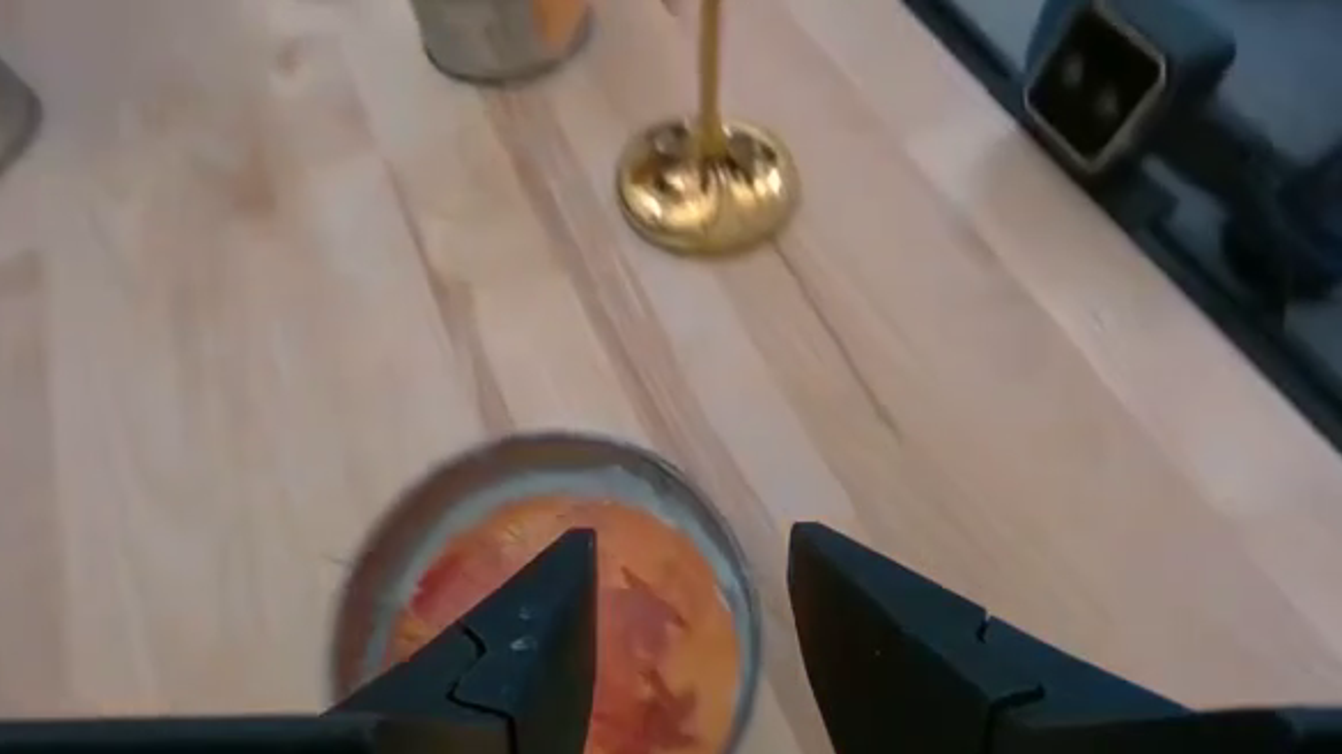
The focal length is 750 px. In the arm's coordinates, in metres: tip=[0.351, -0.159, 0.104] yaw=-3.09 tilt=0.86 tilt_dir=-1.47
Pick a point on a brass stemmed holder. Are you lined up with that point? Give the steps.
Brass stemmed holder: at (706, 171)
Going straight down, the gripper lands at: (676, 687)
Error right in the image ≈ 0.017 m
Error up in the image ≈ 0.178 m
Image right, in the arm's axes = (cos(yaw), sin(yaw)) = (cos(-3.09), sin(-3.09)) = (-0.999, -0.052)
Image up, in the arm's axes = (-sin(yaw), cos(yaw)) = (0.052, -0.999)
Move = error right · image right + error up · image up = 0.017 · (-0.999, -0.052) + 0.178 · (0.052, -0.999) = (-0.008, -0.179) m
New position = tip + move = (0.351, -0.159) + (-0.008, -0.179) = (0.343, -0.338) m
Distance to move = √((-0.008)² + (-0.179)²) = 0.179 m
Lined up (within 0.02 m)? 0.179 ≥ 0.02, so no
